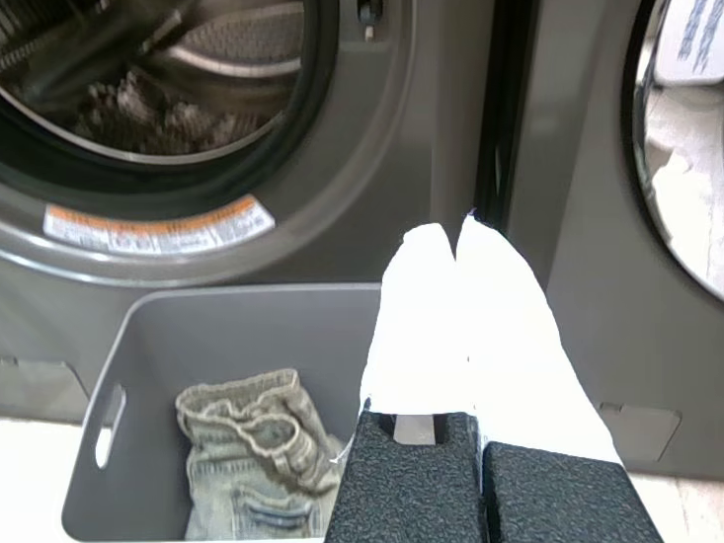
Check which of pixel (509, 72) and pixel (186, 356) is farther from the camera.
Pixel (186, 356) is deeper.
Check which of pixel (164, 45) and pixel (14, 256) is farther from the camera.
Pixel (164, 45) is deeper.
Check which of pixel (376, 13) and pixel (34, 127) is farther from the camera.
Pixel (34, 127) is deeper.
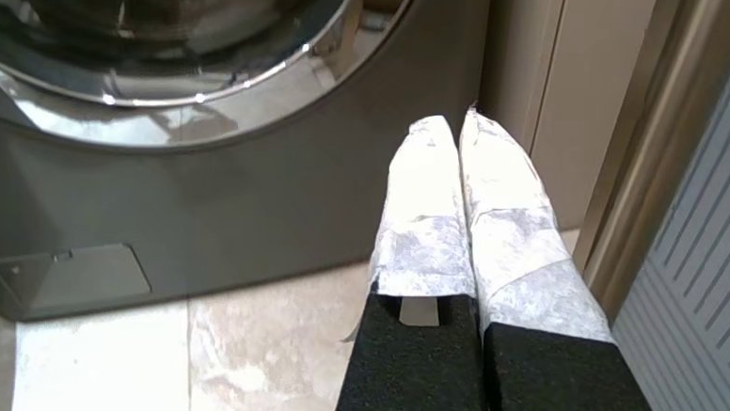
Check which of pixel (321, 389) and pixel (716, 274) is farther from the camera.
Pixel (321, 389) is deeper.
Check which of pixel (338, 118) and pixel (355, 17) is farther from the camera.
Pixel (338, 118) is deeper.
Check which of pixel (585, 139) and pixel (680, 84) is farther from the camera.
Pixel (585, 139) is deeper.
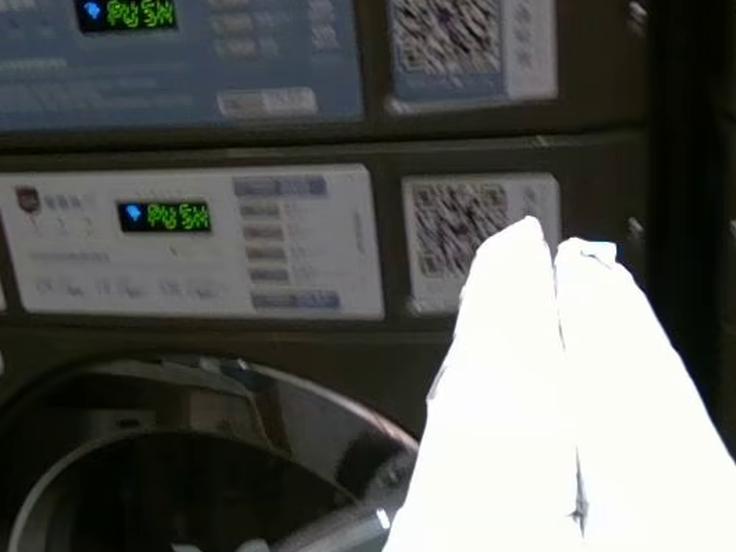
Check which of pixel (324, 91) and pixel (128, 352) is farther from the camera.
Pixel (128, 352) is deeper.
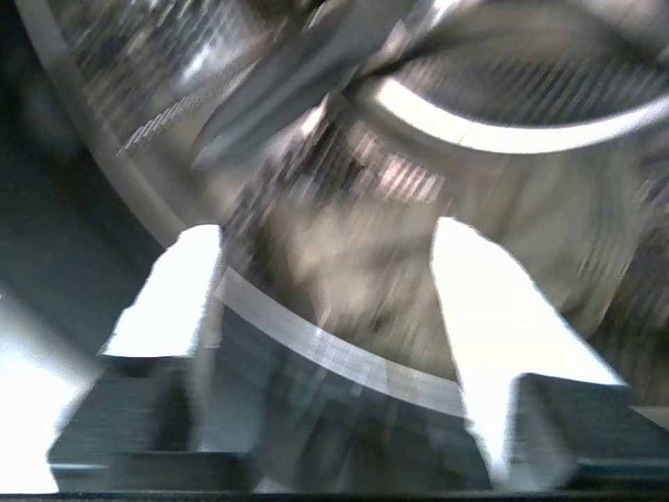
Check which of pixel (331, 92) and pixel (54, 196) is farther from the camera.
Pixel (331, 92) is deeper.
